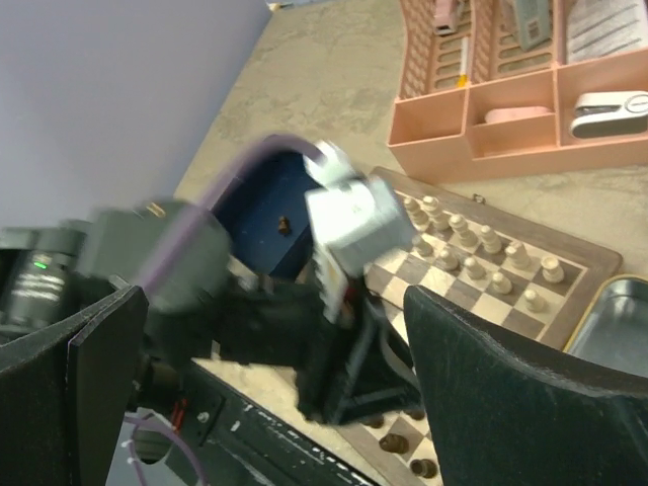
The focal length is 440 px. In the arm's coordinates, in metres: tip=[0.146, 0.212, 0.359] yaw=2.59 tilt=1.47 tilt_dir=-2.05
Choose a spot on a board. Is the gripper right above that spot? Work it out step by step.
Board: pixel (590, 262)
Spot straight below the gripper: (495, 434)
Error right in the image ≈ 0.117 m
Error up in the image ≈ 0.128 m
Image right, in the arm's axes = (cos(yaw), sin(yaw)) = (cos(2.59), sin(2.59)) = (-0.852, 0.524)
Image up, in the arm's axes = (-sin(yaw), cos(yaw)) = (-0.524, -0.852)
Move = error right × image right + error up × image up = 0.117 × (-0.852, 0.524) + 0.128 × (-0.524, -0.852) = (-0.167, -0.048) m
New position = tip + move = (0.146, 0.212) + (-0.167, -0.048) = (-0.021, 0.164) m
Distance to move = √((-0.167)² + (-0.048)²) = 0.174 m
Lined up (within 0.02 m)? 0.174 ≥ 0.02, so no
